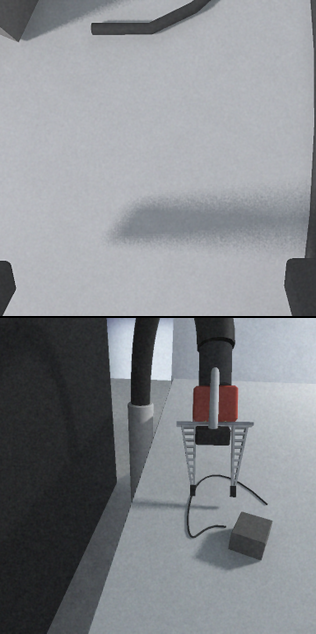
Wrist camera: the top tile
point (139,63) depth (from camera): 12.6 cm
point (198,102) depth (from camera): 12.3 cm
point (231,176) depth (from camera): 12.0 cm
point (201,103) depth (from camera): 12.3 cm
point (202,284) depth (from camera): 11.8 cm
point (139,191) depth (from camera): 12.2 cm
